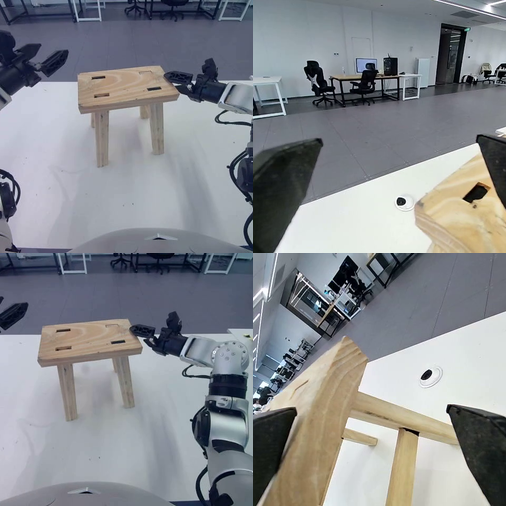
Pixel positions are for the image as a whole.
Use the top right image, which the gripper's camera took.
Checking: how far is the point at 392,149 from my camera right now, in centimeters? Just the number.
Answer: 207
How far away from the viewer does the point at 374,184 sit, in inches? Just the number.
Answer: 20
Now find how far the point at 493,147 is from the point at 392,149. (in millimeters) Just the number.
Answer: 2019
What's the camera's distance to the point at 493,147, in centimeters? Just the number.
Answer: 8
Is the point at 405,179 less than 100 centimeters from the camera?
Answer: yes
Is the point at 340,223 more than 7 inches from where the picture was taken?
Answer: yes
